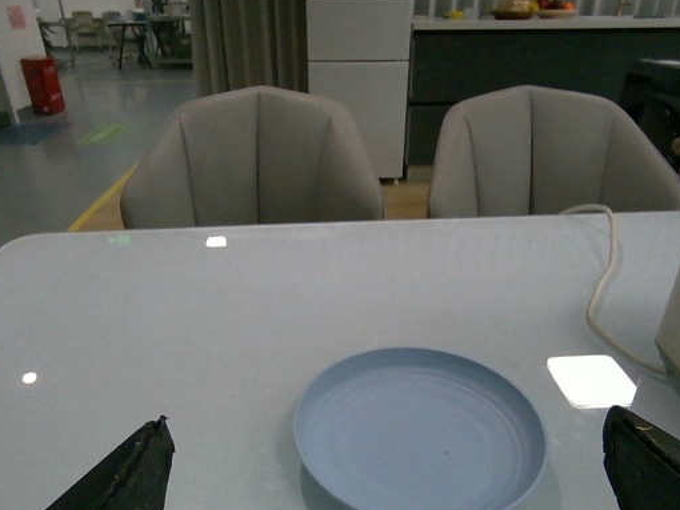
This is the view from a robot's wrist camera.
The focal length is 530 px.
- Which way is the plate near (420, 438) from the hand, and how far along each of the hand's axes in cm? Reply in plain English.
- 7.0 centimeters right, 24.7 centimeters down and 24.3 centimeters forward to reach the plate near (420, 438).
